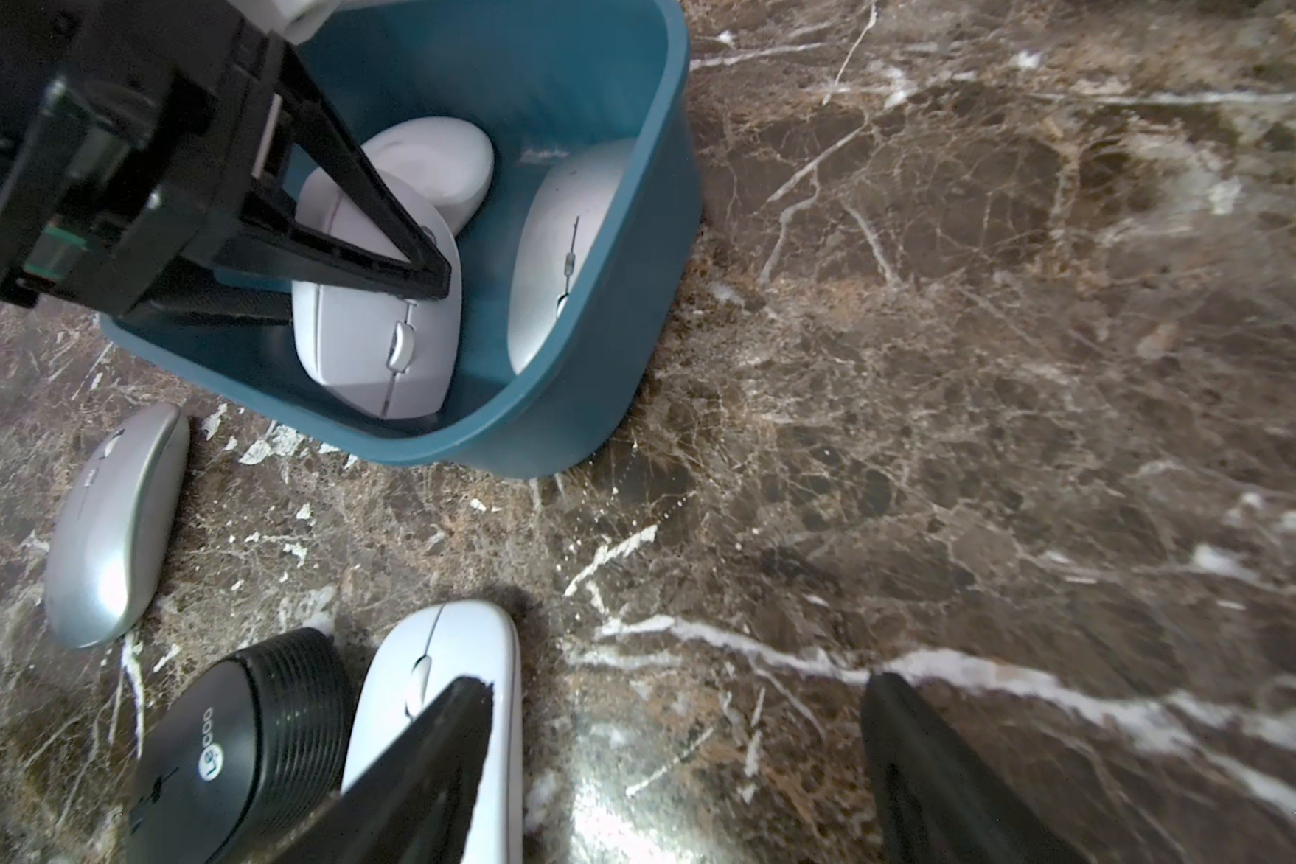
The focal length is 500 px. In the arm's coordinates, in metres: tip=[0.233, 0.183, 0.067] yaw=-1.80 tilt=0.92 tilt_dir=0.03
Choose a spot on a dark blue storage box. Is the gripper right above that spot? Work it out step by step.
Dark blue storage box: pixel (558, 63)
Where the gripper would land: (732, 690)
Error right in the picture ≈ -0.050 m
Error up in the picture ≈ 0.210 m
Picture right, in the arm's axes = (cos(yaw), sin(yaw)) = (cos(-1.80), sin(-1.80)) = (-0.227, -0.974)
Picture up, in the arm's axes = (-sin(yaw), cos(yaw)) = (0.974, -0.227)
Move = error right × picture right + error up × picture up = -0.050 × (-0.227, -0.974) + 0.210 × (0.974, -0.227) = (0.216, 0.001) m
Target = tip + move = (0.233, 0.183) + (0.216, 0.001) = (0.449, 0.184) m
Distance to move = √(0.216² + 0.001²) = 0.216 m
Lined up (within 0.02 m)? 0.216 ≥ 0.02, so no
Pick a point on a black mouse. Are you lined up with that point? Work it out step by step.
Black mouse: pixel (243, 751)
Where the gripper would land: (732, 690)
Error right in the picture ≈ -0.150 m
Error up in the picture ≈ -0.018 m
Picture right, in the arm's axes = (cos(yaw), sin(yaw)) = (cos(-1.80), sin(-1.80)) = (-0.227, -0.974)
Picture up, in the arm's axes = (-sin(yaw), cos(yaw)) = (0.974, -0.227)
Move = error right × picture right + error up × picture up = -0.150 × (-0.227, -0.974) + (-0.018) × (0.974, -0.227) = (0.017, 0.150) m
Target = tip + move = (0.233, 0.183) + (0.017, 0.150) = (0.250, 0.333) m
Distance to move = √(0.017² + 0.150²) = 0.151 m
Lined up (within 0.02 m)? 0.151 ≥ 0.02, so no
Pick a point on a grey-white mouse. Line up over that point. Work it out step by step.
Grey-white mouse: pixel (121, 503)
Where the gripper would land: (732, 690)
Error right in the picture ≈ -0.275 m
Error up in the picture ≈ 0.066 m
Picture right, in the arm's axes = (cos(yaw), sin(yaw)) = (cos(-1.80), sin(-1.80)) = (-0.227, -0.974)
Picture up, in the arm's axes = (-sin(yaw), cos(yaw)) = (0.974, -0.227)
Move = error right × picture right + error up × picture up = -0.275 × (-0.227, -0.974) + 0.066 × (0.974, -0.227) = (0.127, 0.253) m
Target = tip + move = (0.233, 0.183) + (0.127, 0.253) = (0.360, 0.436) m
Distance to move = √(0.127² + 0.253²) = 0.283 m
Lined up to begin with (within 0.02 m)? 0.283 ≥ 0.02, so no
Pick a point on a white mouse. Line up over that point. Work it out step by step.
White mouse: pixel (376, 346)
Where the gripper would land: (732, 690)
Error right in the picture ≈ -0.114 m
Error up in the picture ≈ 0.103 m
Picture right, in the arm's axes = (cos(yaw), sin(yaw)) = (cos(-1.80), sin(-1.80)) = (-0.227, -0.974)
Picture up, in the arm's axes = (-sin(yaw), cos(yaw)) = (0.974, -0.227)
Move = error right × picture right + error up × picture up = -0.114 × (-0.227, -0.974) + 0.103 × (0.974, -0.227) = (0.126, 0.088) m
Target = tip + move = (0.233, 0.183) + (0.126, 0.088) = (0.359, 0.271) m
Distance to move = √(0.126² + 0.088²) = 0.154 m
Lined up to begin with (within 0.02 m)? 0.154 ≥ 0.02, so no
